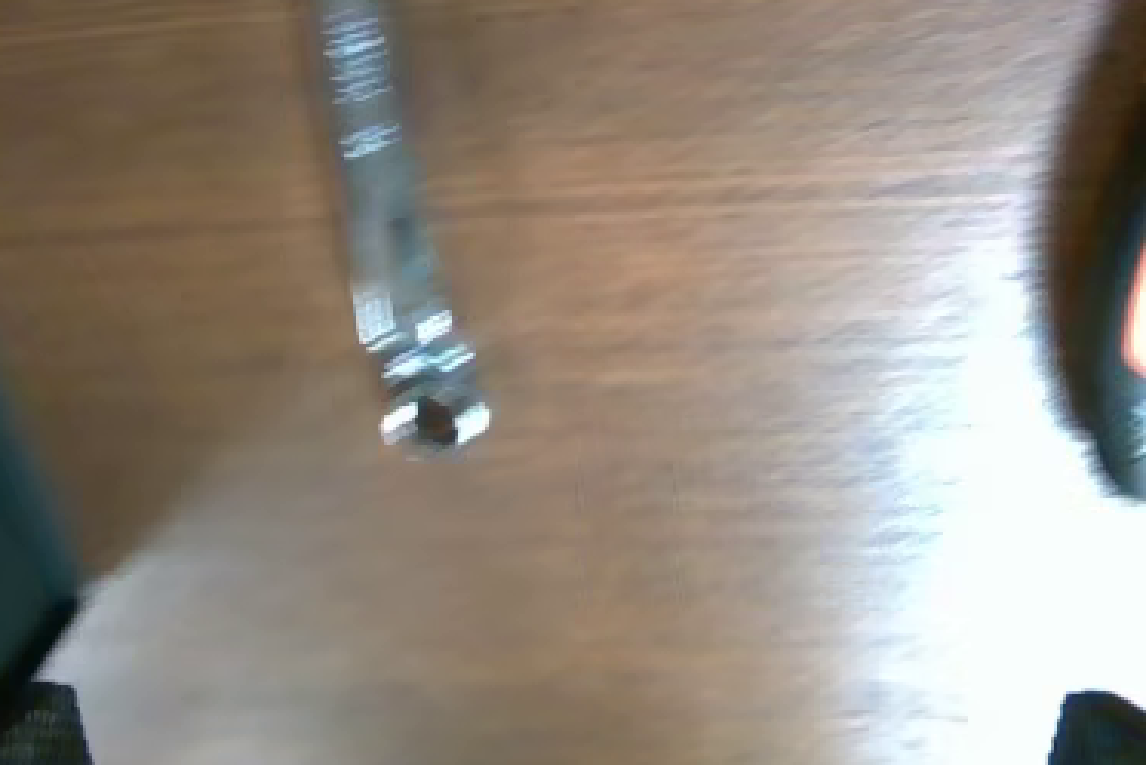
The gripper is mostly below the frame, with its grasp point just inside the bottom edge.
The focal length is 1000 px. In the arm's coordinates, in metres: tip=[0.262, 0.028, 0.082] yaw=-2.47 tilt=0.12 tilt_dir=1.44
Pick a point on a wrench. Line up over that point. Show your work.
Wrench: pixel (407, 330)
Where the gripper would land: (613, 322)
Gap right in the picture ≈ -0.037 m
Gap up in the picture ≈ -0.003 m
Picture right, in the arm's axes = (cos(yaw), sin(yaw)) = (cos(-2.47), sin(-2.47)) = (-0.783, -0.622)
Picture up, in the arm's axes = (-sin(yaw), cos(yaw)) = (0.622, -0.783)
Move = gap right × picture right + gap up × picture up = -0.037 × (-0.783, -0.622) + (-0.003) × (0.622, -0.783) = (0.027, 0.025) m
Target = tip + move = (0.262, 0.028) + (0.027, 0.025) = (0.289, 0.053) m
Distance to move = √(0.027² + 0.025²) = 0.037 m
Lined up already (within 0.02 m)? 0.037 ≥ 0.02, so no
